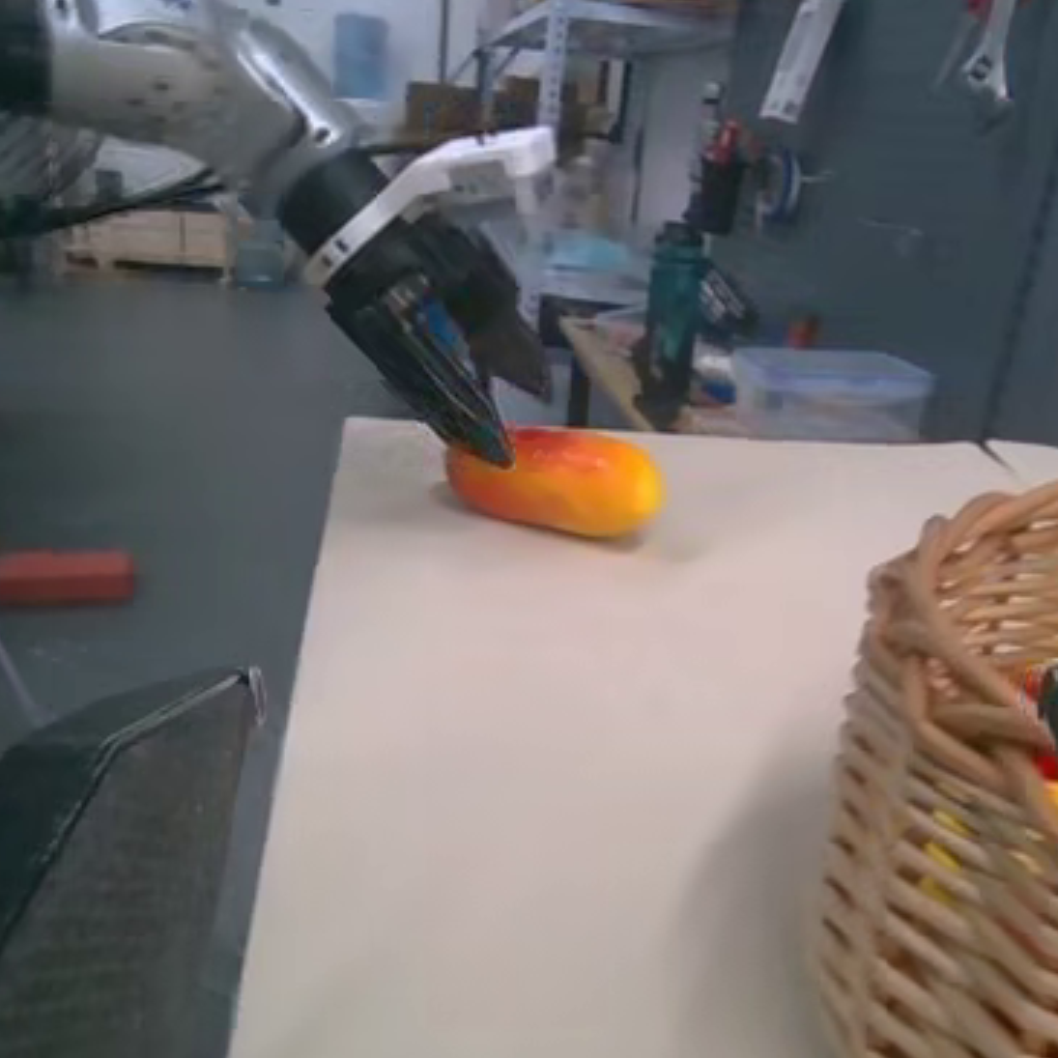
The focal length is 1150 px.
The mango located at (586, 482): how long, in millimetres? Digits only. 95
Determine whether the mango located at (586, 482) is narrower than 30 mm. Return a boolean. False
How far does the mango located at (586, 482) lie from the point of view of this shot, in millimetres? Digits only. 475
